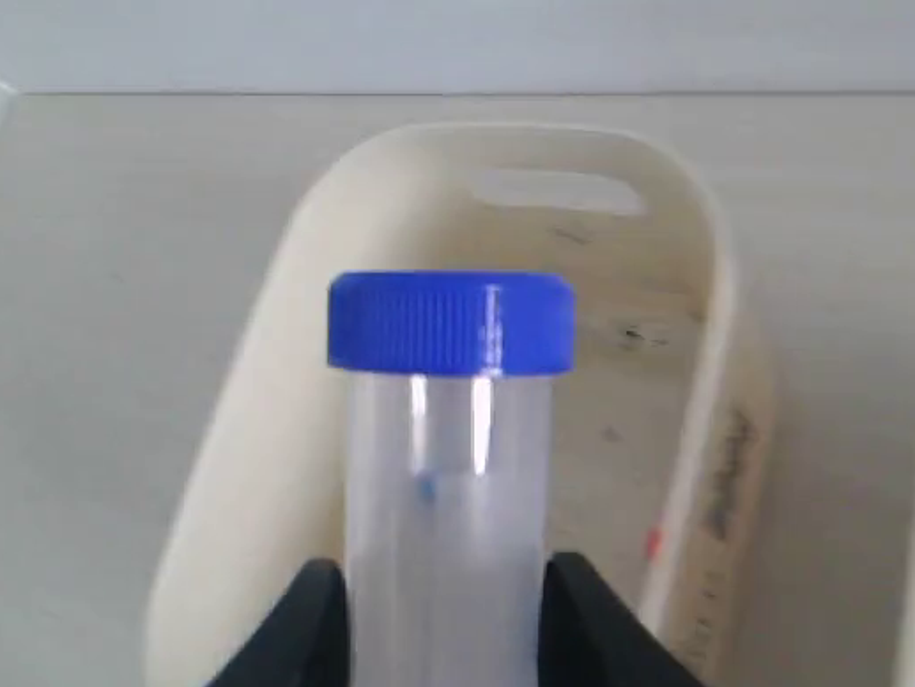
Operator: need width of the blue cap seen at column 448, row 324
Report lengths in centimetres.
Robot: around 1.2 cm
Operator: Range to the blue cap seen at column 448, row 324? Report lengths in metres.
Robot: around 0.096 m
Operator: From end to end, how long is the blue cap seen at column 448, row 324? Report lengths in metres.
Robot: around 0.030 m
